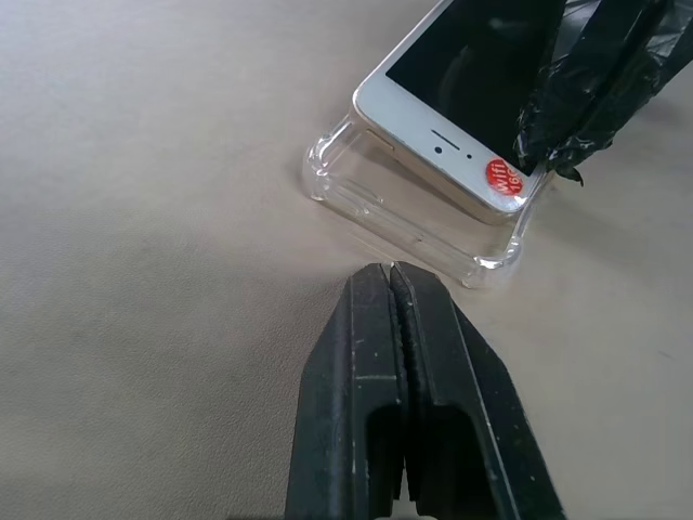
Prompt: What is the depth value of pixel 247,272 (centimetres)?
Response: 9.7

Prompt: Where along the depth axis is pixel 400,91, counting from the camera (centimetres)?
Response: 11.5

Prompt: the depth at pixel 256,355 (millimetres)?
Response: 88

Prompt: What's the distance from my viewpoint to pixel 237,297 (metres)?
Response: 0.094

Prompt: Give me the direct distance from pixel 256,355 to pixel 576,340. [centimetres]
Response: 7.4

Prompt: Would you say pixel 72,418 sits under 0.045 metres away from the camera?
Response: No.

